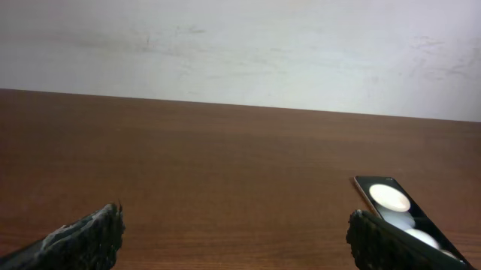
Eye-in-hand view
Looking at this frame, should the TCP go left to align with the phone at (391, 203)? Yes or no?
No.
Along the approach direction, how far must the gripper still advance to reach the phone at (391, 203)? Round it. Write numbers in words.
Twenty centimetres.
